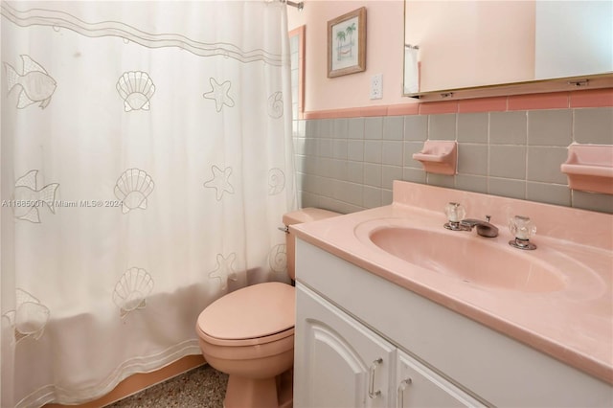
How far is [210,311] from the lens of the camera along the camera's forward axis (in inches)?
48.8

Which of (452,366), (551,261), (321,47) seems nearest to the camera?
(452,366)

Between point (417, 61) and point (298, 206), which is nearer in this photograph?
point (417, 61)

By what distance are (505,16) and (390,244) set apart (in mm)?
711

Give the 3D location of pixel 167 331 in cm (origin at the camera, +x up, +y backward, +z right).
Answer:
(-53, -137, -58)

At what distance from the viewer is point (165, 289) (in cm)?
134

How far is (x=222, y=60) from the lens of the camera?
135 cm

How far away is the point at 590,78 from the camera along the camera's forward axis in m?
0.75

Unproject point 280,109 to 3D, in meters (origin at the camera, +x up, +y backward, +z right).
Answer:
(0.44, -1.53, -0.12)

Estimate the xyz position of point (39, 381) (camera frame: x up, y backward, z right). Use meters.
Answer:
(-0.62, -1.14, -0.93)

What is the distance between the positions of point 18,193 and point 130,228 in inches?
13.4

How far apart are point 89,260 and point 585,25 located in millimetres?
1613

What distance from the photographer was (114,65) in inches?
44.6

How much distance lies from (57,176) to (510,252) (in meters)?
1.36

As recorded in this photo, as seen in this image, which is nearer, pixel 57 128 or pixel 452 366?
pixel 452 366

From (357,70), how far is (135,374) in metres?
1.56

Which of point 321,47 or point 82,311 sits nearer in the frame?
point 82,311

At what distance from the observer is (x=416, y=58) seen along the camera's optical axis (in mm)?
1119

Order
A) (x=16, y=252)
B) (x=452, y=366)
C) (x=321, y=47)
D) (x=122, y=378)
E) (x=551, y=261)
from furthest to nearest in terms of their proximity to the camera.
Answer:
(x=321, y=47) → (x=122, y=378) → (x=16, y=252) → (x=551, y=261) → (x=452, y=366)

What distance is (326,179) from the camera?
5.13 ft

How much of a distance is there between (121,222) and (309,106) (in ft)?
3.27

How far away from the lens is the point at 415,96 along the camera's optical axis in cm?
112

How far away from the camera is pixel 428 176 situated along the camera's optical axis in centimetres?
113
